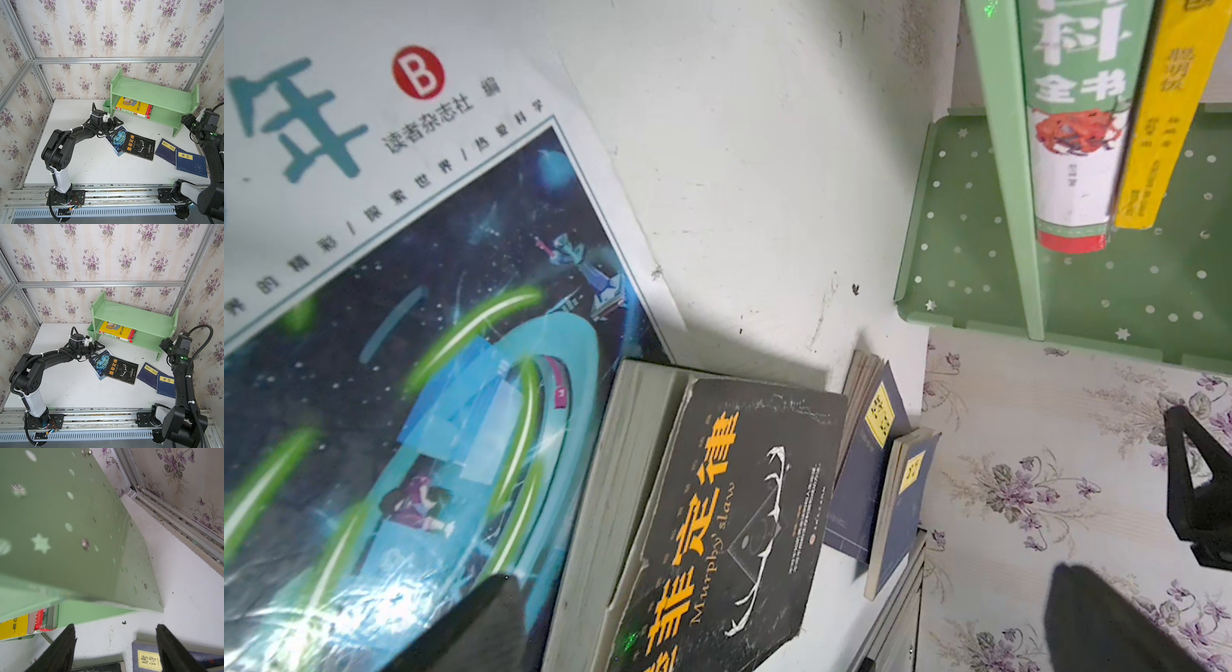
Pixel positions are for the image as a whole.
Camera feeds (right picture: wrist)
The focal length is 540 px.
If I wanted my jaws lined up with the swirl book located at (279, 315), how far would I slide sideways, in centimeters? The side-to-side move that centers the gripper on the swirl book located at (279, 315) is 10.3 centimeters left.
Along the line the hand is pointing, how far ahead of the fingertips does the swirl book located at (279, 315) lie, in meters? Along the gripper's pointing direction, the swirl book located at (279, 315) lies ahead of the fingertips by 0.037 meters.
